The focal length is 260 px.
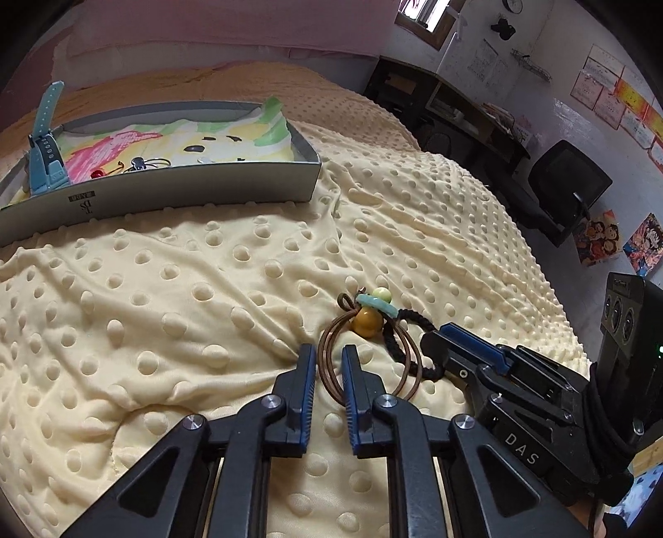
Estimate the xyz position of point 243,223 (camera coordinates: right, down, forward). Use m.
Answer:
(-0.053, -0.041, 0.150)

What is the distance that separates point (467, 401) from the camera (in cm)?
11.8

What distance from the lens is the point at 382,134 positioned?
1.548 feet

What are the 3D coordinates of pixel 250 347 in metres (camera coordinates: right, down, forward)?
(-0.031, 0.024, 0.098)

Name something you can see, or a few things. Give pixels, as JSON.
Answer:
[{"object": "necklace", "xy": [365, 360]}]

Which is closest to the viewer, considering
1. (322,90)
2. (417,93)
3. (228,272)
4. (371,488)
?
(371,488)

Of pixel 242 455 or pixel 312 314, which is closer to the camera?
pixel 242 455

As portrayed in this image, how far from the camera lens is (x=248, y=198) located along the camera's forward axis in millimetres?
170

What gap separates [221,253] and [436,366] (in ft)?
0.44

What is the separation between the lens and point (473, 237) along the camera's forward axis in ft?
0.81

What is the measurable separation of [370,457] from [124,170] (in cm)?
27.3

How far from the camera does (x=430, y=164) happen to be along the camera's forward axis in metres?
0.31

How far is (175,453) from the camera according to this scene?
0.165 feet

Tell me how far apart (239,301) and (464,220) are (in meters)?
0.26

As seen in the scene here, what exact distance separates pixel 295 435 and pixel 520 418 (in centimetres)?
9.9

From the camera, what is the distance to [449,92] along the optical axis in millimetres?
699

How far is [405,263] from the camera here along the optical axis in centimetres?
19.4
